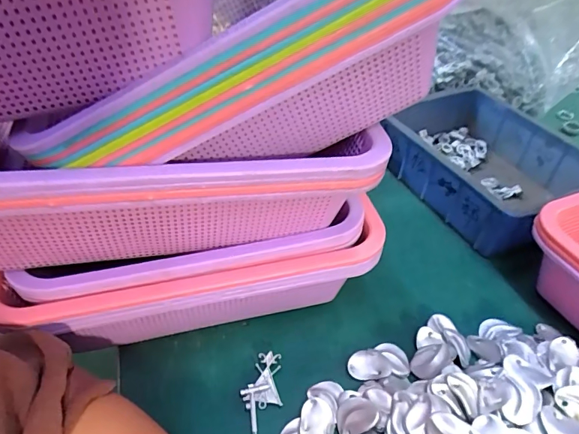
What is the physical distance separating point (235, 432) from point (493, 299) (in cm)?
27.3

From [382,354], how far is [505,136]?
1.275ft

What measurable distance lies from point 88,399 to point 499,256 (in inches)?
16.48

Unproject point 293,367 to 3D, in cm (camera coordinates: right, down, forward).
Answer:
(0.3, 12.6, 34.5)

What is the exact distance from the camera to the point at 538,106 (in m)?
0.63

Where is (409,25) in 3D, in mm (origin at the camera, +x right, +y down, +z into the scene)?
(62, -99, 228)

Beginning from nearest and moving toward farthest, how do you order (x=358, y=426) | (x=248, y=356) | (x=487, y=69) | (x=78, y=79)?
(x=78, y=79)
(x=358, y=426)
(x=248, y=356)
(x=487, y=69)

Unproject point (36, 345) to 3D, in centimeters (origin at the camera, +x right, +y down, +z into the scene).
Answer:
(-15.8, 8.0, 25.6)

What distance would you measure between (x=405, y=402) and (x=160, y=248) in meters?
0.21

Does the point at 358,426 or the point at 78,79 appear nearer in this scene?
the point at 78,79

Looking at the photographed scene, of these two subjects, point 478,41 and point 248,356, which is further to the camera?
point 478,41

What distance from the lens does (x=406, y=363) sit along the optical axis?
1.160 feet

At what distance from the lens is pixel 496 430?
0.27m

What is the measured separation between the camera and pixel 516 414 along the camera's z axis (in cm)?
29.6

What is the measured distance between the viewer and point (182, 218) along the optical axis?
266mm

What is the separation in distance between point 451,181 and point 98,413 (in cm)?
41.3

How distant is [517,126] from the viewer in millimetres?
564

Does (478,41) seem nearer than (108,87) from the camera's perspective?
No

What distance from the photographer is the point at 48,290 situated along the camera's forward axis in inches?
10.79

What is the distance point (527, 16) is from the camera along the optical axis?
69.9 centimetres

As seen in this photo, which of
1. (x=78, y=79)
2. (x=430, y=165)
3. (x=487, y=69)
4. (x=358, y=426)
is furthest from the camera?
(x=487, y=69)

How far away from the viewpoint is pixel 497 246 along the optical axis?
44.8cm

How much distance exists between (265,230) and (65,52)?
16.3cm
